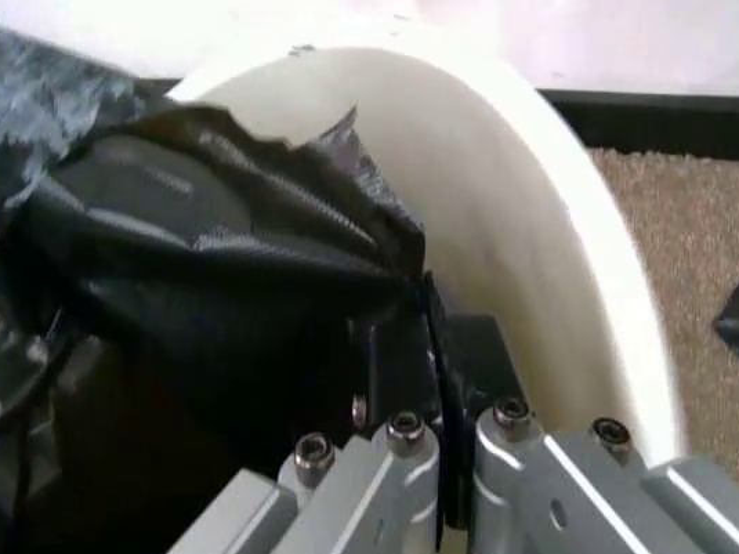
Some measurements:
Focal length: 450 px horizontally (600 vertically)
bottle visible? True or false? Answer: false
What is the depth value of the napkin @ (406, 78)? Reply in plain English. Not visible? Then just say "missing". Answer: missing
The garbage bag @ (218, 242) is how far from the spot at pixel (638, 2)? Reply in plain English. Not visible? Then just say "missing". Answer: The estimated distance from the garbage bag @ (218, 242) to the spot at pixel (638, 2) is 0.350 m.
